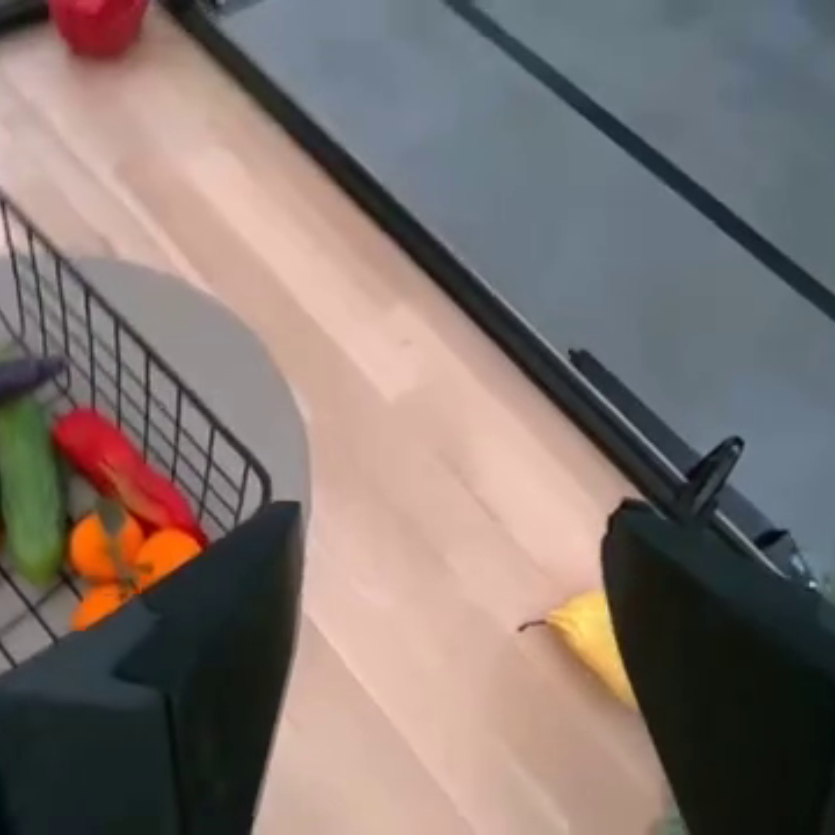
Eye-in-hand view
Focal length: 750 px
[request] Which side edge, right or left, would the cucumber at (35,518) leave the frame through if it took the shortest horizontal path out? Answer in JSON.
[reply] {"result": "left"}
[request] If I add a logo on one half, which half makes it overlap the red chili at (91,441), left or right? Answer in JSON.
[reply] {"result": "left"}
